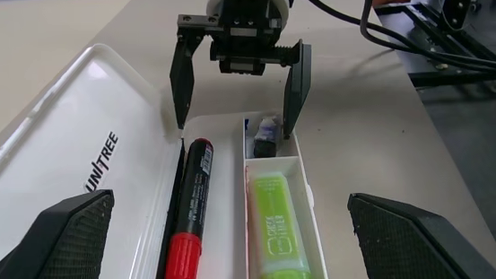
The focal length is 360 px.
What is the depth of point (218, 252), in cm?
21.3
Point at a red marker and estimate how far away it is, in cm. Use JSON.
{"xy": [184, 257], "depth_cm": 19.1}
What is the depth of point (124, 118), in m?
0.246
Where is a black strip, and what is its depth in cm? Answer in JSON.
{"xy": [171, 212], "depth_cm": 22.2}
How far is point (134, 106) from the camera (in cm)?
26.4
